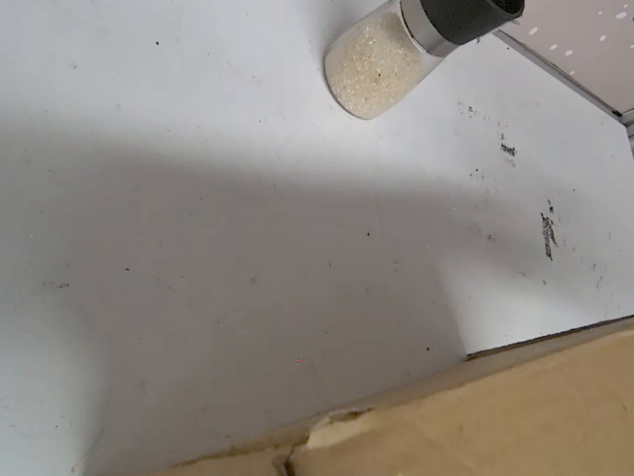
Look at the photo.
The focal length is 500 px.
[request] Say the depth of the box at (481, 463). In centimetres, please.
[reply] About 12.3 centimeters
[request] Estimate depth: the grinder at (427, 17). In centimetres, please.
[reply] About 31.4 centimeters
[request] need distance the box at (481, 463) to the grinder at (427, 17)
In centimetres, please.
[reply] About 26.3 centimeters
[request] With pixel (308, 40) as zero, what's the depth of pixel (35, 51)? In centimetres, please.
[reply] About -13.0 centimeters
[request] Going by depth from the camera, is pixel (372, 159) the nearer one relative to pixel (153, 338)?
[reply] No
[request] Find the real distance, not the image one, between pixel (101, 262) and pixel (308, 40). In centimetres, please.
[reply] About 22.7 centimeters
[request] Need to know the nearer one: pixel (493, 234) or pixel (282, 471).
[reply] Pixel (282, 471)
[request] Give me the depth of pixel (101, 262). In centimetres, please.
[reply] About 24.2 centimeters
